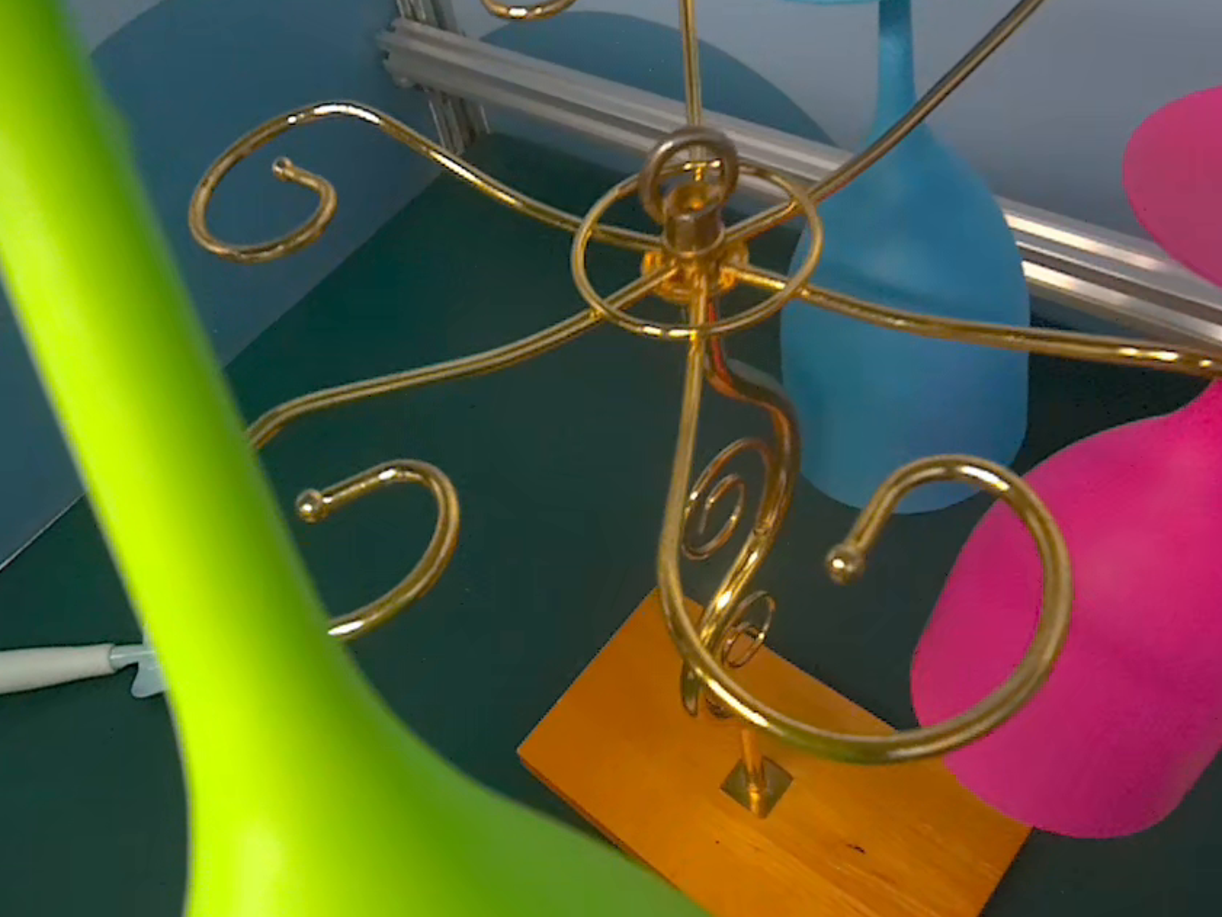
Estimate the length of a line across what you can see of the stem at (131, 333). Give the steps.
Real size ≈ 1.0 cm
Edge pixels: (38, 372), (192, 309)
Apparent size = √((192 - 38)² + (372 - 309)²) = 166 px
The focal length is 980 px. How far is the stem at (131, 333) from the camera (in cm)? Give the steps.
Depth = focal length · real size / apparent size = 980 · 1.0 / 166 = 5.9 cm
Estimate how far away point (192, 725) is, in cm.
6.6
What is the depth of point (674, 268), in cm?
22.9
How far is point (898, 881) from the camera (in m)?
0.431
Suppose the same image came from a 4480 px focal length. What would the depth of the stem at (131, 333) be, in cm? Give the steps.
Depth = focal length · real size / apparent size = 4480 · 1.0 / 166 = 27.0 cm
